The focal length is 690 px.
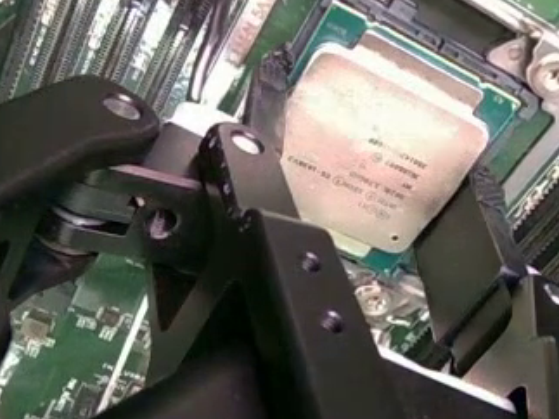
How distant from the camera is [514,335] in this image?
4.21 inches

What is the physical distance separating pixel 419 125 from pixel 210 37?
46 millimetres

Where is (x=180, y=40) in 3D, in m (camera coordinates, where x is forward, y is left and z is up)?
(0.141, 0.020, 0.035)

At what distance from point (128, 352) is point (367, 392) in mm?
136

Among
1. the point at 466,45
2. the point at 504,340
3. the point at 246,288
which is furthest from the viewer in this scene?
the point at 466,45

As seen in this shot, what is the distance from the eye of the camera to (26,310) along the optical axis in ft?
0.618

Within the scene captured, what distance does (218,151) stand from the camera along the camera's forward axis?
0.110 m

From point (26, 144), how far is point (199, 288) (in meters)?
0.032

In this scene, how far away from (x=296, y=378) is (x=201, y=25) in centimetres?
9.0

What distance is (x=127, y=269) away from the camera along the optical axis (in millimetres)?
178

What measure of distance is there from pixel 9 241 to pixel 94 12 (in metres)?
0.061

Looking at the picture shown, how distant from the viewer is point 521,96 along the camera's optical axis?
14.0 centimetres

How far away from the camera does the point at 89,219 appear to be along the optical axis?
10.7 centimetres

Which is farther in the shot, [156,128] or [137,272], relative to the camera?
[137,272]

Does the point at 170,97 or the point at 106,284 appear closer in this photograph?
the point at 170,97

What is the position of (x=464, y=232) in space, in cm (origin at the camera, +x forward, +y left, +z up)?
(13.6, -3.7, -0.5)

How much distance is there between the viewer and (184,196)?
108mm

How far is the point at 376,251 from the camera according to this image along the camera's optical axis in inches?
6.30

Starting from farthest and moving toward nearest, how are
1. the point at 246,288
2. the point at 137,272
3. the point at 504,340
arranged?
the point at 137,272
the point at 504,340
the point at 246,288

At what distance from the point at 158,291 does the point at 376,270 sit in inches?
2.73

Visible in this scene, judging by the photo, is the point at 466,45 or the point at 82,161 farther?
the point at 466,45

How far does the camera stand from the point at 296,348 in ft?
0.239

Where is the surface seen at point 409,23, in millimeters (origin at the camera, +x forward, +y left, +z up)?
(134, -26, 37)
